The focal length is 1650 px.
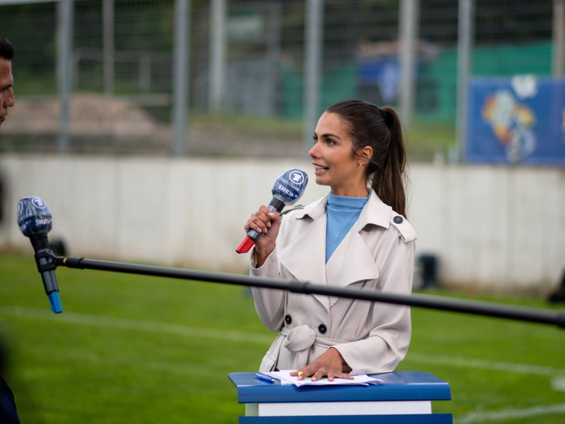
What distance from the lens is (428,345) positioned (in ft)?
57.8

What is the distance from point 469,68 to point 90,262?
837 inches

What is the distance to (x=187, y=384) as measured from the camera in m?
14.1

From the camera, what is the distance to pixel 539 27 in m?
24.8

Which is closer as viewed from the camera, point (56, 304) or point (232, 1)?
point (56, 304)

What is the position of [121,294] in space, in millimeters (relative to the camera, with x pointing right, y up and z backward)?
(-2394, -1219, -24581)

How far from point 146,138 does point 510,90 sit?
889 centimetres

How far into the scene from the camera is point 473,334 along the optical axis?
63.0 feet

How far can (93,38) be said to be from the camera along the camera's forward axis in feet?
108

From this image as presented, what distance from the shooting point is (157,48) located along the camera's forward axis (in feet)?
104

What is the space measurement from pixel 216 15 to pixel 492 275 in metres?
8.35

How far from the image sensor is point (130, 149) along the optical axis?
32.2 m

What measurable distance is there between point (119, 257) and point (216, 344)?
1435cm

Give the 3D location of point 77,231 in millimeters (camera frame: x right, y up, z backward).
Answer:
(-4023, -391, -32478)

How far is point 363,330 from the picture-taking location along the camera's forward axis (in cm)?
662

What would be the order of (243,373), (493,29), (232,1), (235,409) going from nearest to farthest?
(243,373), (235,409), (493,29), (232,1)

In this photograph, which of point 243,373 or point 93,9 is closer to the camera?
point 243,373

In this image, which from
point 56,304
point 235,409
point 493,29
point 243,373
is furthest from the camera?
point 493,29

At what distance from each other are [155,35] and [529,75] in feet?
29.7

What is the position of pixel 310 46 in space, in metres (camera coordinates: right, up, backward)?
(0.48, 2.86, -28.58)

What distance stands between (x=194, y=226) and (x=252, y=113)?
2453 mm

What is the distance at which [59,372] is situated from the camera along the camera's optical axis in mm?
14528

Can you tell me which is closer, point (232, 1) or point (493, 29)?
point (493, 29)
